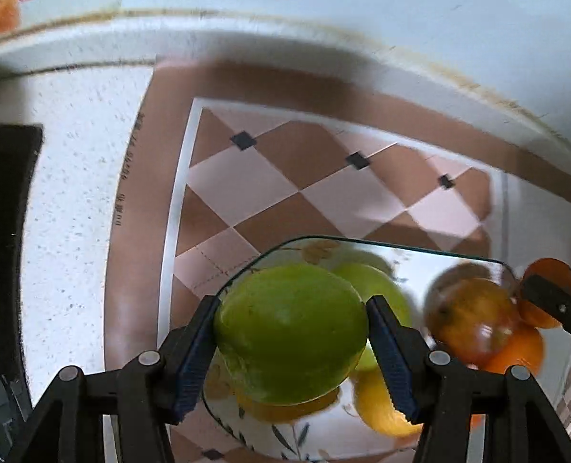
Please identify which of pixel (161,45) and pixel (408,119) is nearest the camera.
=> That's pixel (161,45).
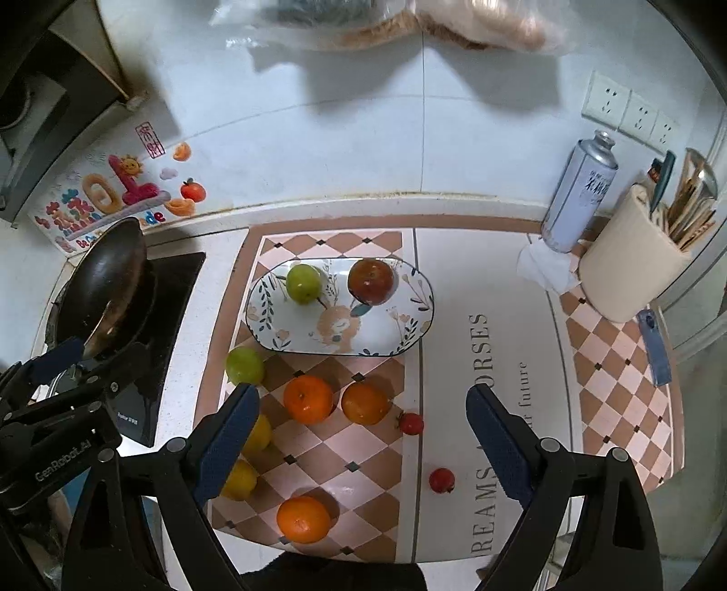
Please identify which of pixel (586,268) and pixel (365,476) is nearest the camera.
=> That's pixel (365,476).
